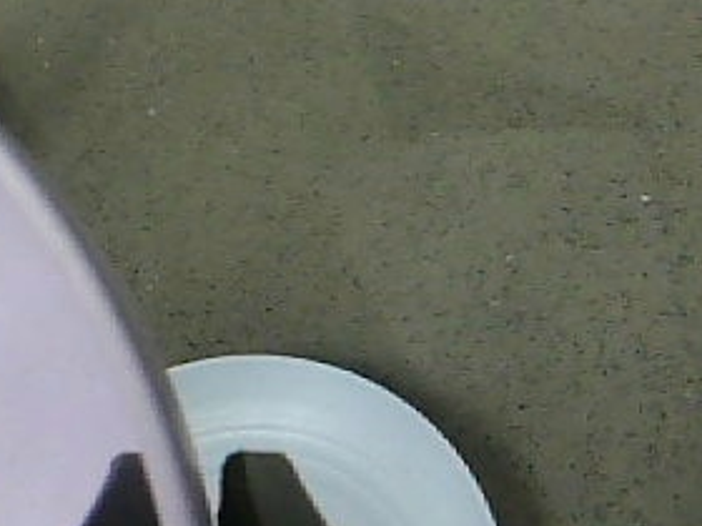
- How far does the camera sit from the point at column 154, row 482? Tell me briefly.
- Estimated at 10.7 centimetres.
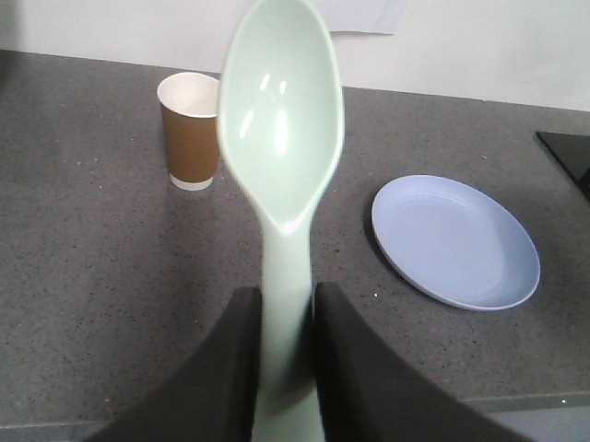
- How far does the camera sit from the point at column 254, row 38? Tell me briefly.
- Estimated at 14.3 centimetres.
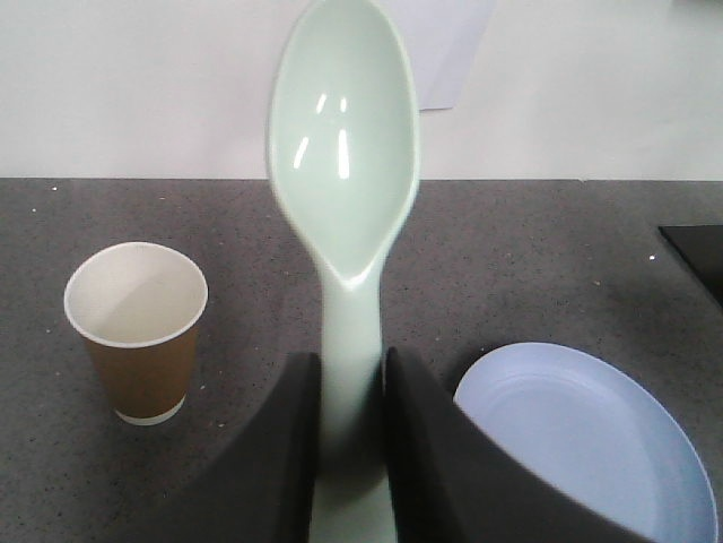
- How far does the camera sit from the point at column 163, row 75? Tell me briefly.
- Estimated at 56.1 centimetres.
